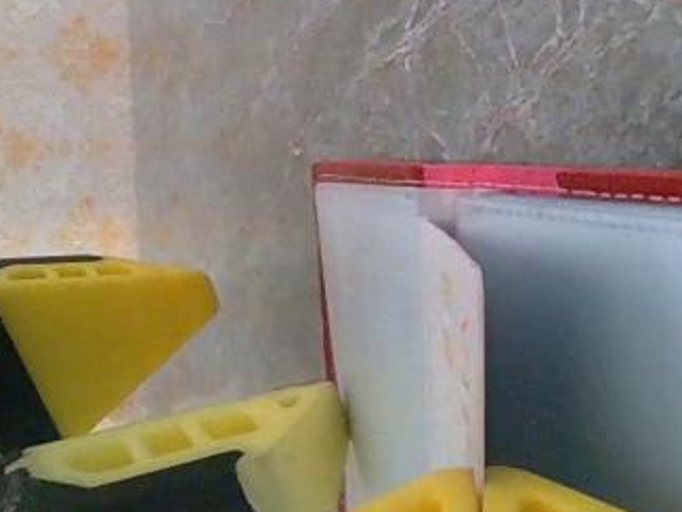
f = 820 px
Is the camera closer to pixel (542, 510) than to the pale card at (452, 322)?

Yes

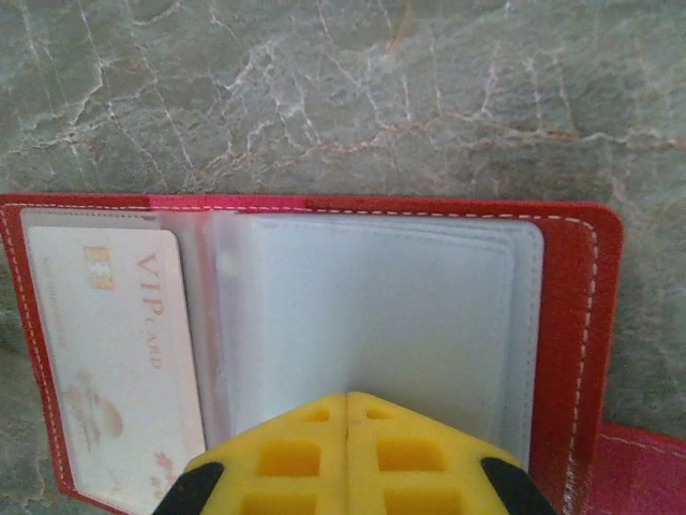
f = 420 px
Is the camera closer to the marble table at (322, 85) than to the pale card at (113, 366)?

Yes

